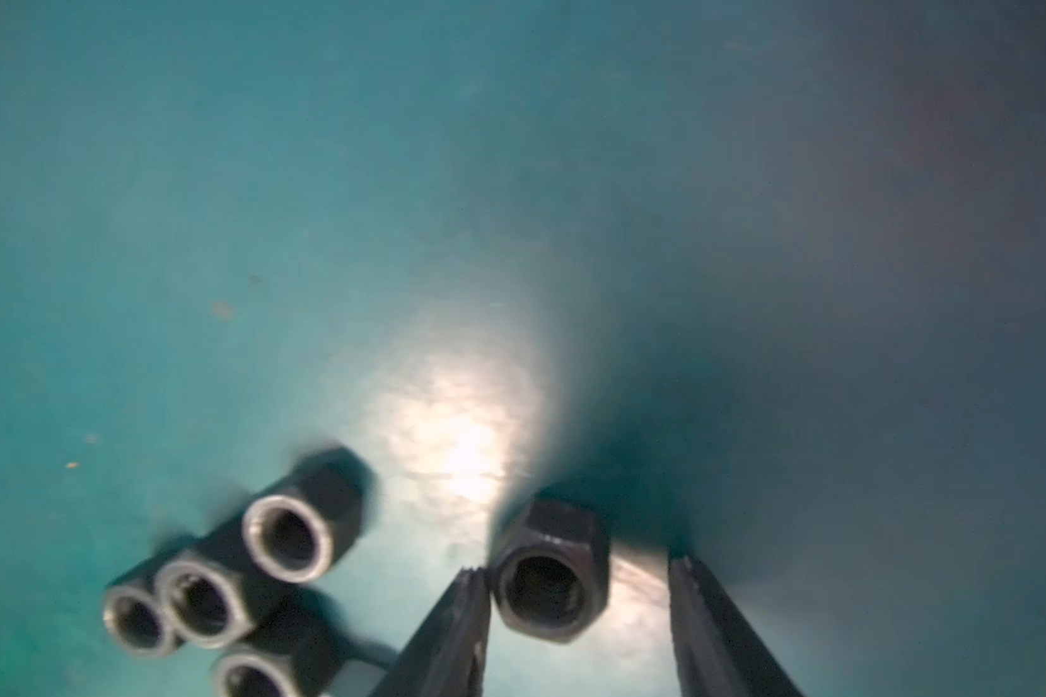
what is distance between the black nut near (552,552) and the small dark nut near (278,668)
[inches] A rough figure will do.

3 in

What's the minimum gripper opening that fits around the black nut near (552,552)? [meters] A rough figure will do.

0.02 m

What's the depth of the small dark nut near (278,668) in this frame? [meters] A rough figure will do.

0.10 m

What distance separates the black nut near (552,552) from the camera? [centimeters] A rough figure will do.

8 cm

